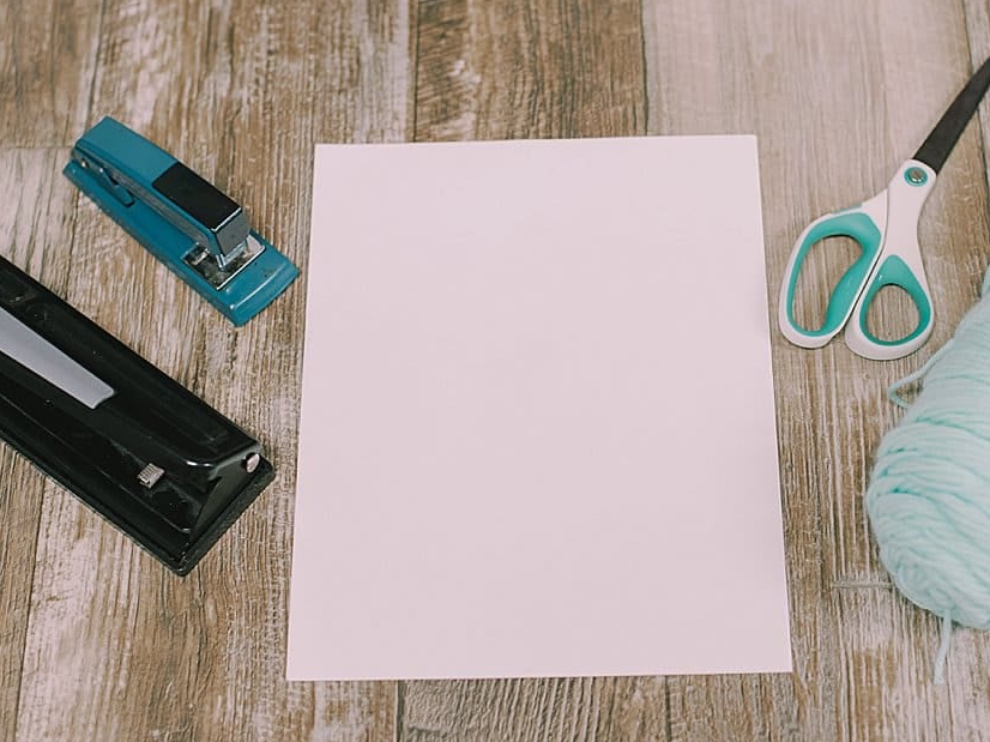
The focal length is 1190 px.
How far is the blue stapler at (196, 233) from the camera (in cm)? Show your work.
Endpoints: (82, 135), (275, 300)
Real span ≈ 16.5 cm
Span in the image = √((275 − 82)² + (300 − 135)²) = 254 px
Depth = focal length × real span / span in the image = 1190 × 16.5 / 254 = 77.3 cm
